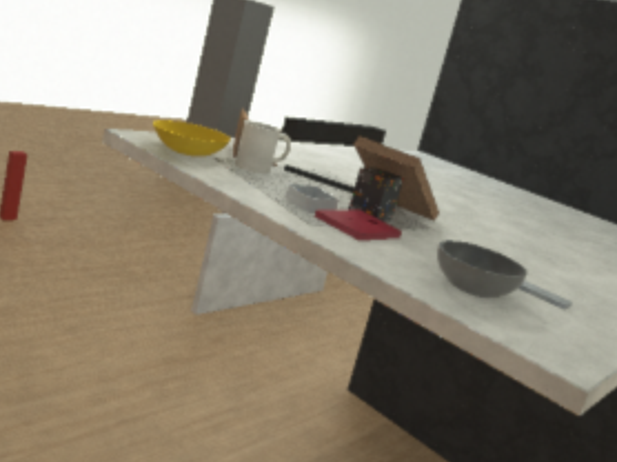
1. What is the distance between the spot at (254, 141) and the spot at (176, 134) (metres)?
0.14 meters
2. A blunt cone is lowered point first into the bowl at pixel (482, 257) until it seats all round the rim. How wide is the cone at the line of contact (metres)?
0.11 meters
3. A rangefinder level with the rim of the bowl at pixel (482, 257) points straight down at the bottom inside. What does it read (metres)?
0.04 meters
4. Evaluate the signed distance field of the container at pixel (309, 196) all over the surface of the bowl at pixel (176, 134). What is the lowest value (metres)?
0.18 meters
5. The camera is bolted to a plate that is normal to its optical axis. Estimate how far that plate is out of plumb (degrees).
17 deg
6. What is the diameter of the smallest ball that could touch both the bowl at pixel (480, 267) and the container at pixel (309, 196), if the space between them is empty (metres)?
0.21 meters
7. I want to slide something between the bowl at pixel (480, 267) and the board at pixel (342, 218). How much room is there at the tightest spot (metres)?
0.11 meters
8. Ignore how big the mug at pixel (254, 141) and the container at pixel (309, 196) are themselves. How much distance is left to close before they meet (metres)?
0.14 meters
